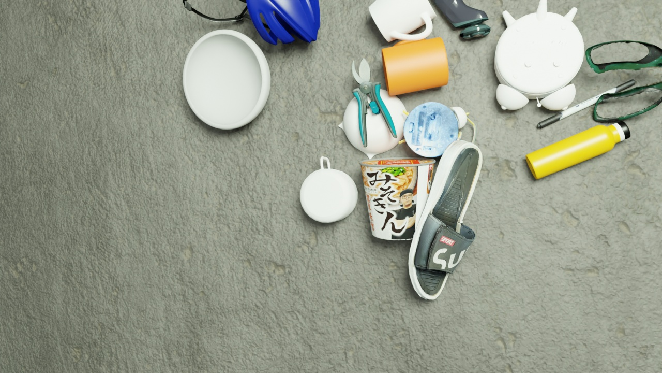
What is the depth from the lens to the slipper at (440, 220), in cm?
75.4
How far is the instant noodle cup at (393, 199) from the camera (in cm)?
78.2
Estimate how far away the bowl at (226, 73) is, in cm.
88.4
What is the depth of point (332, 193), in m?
0.801
